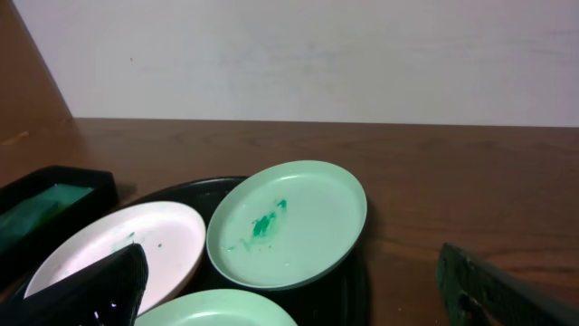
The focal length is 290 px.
forward end effector travel left to the wet black tray located at (328, 302) (centimetres): 11.3
the wet black tray located at (328, 302) alignment move from the tool axis (centimetres): right by 3.7, then down by 15.1
distance from fingertips to the plate located at (159, 225) (centimetres): 33.7
